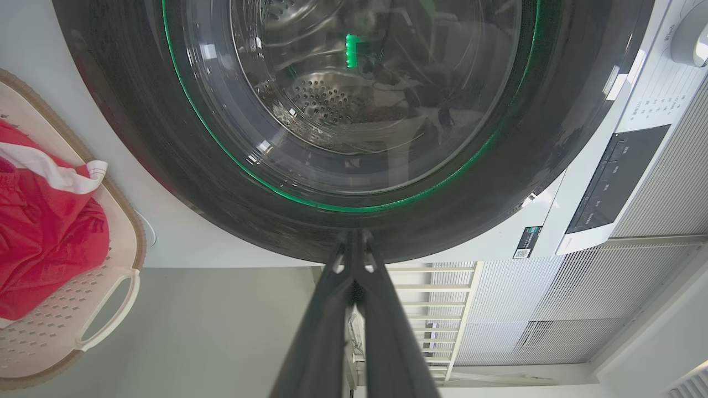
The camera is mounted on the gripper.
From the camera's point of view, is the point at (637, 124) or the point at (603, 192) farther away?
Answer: the point at (603, 192)
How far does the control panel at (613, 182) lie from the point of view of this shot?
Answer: 33.2 cm
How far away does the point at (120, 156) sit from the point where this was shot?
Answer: 31.5 cm
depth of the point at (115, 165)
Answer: 32.3 cm
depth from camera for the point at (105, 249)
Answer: 34.5 cm
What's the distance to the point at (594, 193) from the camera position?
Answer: 33.9 cm
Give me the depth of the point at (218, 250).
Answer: 40.4 cm
